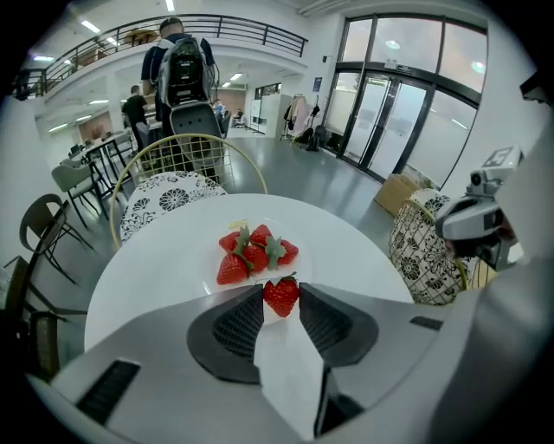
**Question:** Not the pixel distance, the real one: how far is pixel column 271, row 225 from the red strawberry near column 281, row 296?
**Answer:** 0.129 meters.

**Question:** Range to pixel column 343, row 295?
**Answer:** 0.078 meters.

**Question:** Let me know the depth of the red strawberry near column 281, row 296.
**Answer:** 0.107 meters.

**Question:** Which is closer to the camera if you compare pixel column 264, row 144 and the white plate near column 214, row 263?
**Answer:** The white plate near column 214, row 263.

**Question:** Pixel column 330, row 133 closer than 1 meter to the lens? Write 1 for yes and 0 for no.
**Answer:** 0

